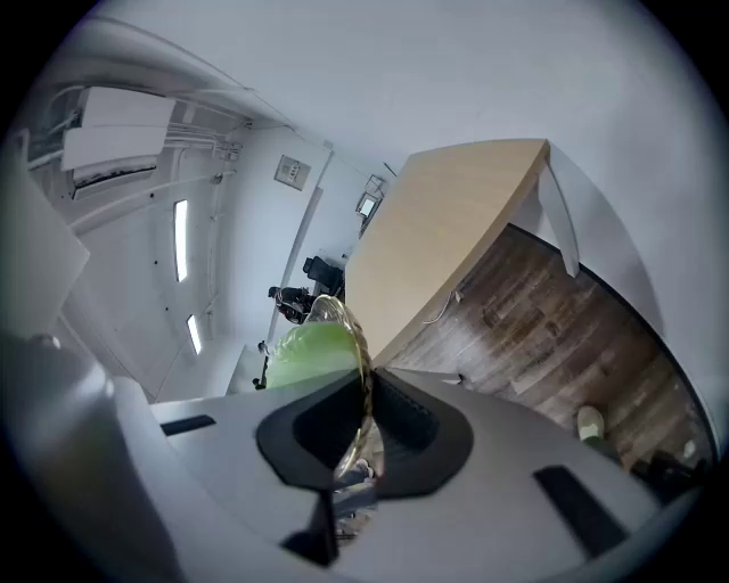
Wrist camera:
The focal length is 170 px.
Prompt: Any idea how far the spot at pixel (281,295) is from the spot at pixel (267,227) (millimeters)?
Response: 1612 millimeters

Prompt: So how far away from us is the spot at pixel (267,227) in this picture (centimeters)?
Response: 297.2 centimeters

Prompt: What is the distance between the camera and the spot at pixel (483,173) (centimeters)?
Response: 36.7 centimeters

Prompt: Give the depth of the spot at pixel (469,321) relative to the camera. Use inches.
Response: 41.7 inches

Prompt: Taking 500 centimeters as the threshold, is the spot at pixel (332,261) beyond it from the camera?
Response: no

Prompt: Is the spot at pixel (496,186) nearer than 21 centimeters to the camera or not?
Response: no

